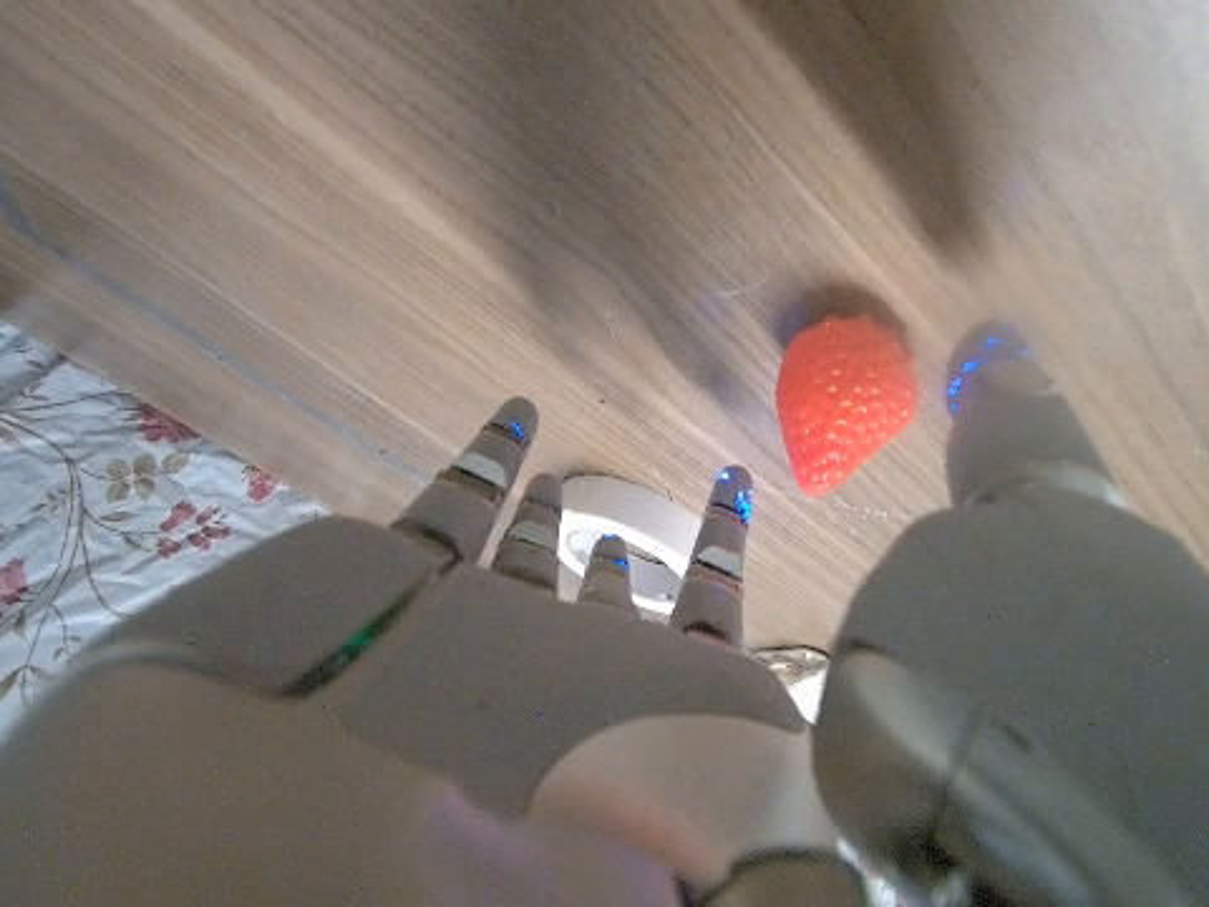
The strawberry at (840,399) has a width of 1.6 inches.
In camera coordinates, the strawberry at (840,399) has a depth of 5.9 inches.
